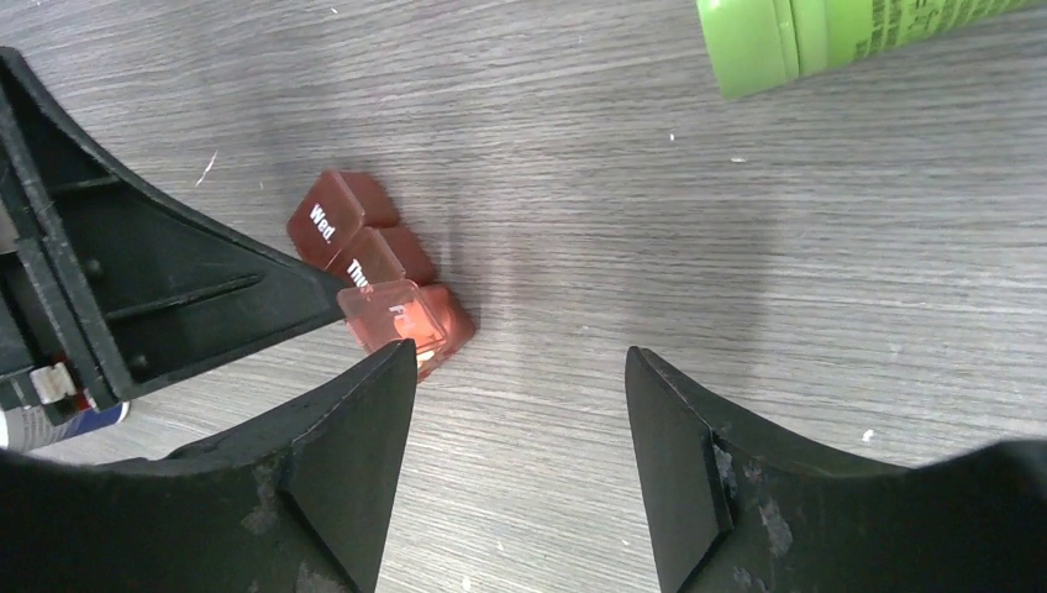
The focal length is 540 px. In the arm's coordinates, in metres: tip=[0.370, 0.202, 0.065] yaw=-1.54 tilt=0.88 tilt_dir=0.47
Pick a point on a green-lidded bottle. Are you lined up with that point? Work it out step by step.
Green-lidded bottle: at (775, 40)
Going straight down, the gripper lands at: (582, 331)
Error right in the image: about 0.062 m
Error up in the image: about 0.081 m
Image right, in the arm's axes = (cos(yaw), sin(yaw)) = (cos(-1.54), sin(-1.54)) = (0.031, -1.000)
Image up, in the arm's axes = (-sin(yaw), cos(yaw)) = (1.000, 0.031)
Move = error right * image right + error up * image up = 0.062 * (0.031, -1.000) + 0.081 * (1.000, 0.031) = (0.083, -0.059) m
New position = tip + move = (0.370, 0.202) + (0.083, -0.059) = (0.453, 0.143) m
Distance to move = sqrt(0.083^2 + (-0.059)^2) = 0.102 m
Lined up (within 0.02 m)? 0.102 >= 0.02, so no
